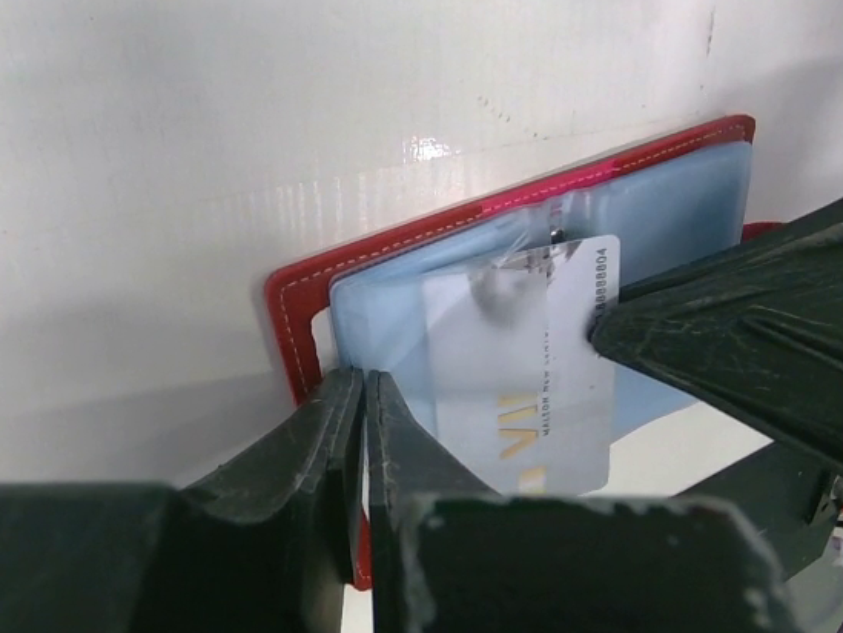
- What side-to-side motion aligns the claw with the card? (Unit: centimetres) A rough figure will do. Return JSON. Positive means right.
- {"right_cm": 4}
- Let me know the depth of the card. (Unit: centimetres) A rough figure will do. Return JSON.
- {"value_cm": 17}
